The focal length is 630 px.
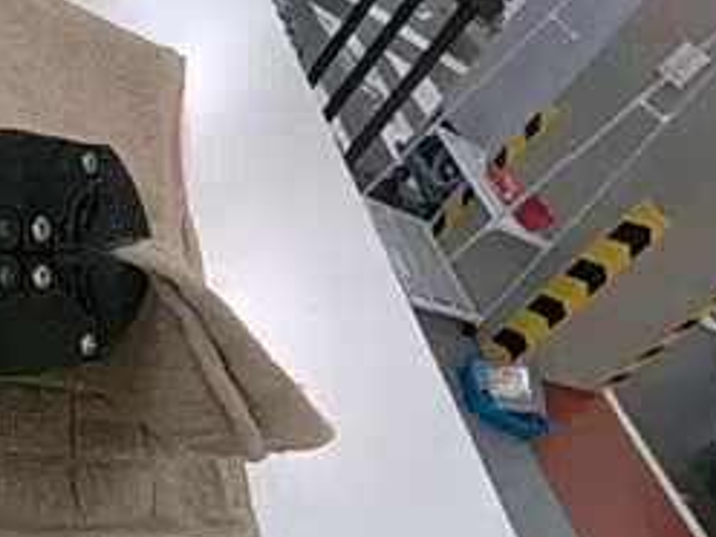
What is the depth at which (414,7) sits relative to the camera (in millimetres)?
2510

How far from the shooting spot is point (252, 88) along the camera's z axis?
60.1 centimetres

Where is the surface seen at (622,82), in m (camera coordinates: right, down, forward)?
(0.947, -0.669, 2.215)

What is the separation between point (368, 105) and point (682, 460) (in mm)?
2476

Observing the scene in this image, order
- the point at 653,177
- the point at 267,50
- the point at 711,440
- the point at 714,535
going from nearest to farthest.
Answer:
the point at 267,50 < the point at 653,177 < the point at 714,535 < the point at 711,440

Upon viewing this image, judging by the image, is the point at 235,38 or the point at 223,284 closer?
the point at 223,284

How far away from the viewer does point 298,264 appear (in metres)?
0.43

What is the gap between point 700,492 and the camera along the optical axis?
281.2 centimetres

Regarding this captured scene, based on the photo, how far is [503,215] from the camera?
1981 millimetres

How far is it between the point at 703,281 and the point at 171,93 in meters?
2.41

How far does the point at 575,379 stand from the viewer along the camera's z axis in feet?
8.64

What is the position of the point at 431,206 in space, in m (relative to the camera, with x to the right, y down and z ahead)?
(0.332, -0.283, 2.837)

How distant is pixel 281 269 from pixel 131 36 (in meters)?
0.20

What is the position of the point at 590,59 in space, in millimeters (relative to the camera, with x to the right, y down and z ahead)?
(878, -793, 2335)

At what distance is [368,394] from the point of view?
0.38 m

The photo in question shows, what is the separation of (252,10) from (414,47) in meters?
5.52

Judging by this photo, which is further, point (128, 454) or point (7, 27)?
point (7, 27)

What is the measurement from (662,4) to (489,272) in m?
1.14

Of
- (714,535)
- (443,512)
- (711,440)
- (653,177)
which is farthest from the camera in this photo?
(711,440)

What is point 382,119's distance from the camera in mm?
2422

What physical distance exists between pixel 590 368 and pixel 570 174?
838 mm

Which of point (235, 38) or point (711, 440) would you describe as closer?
point (235, 38)

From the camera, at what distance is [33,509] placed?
0.21 meters
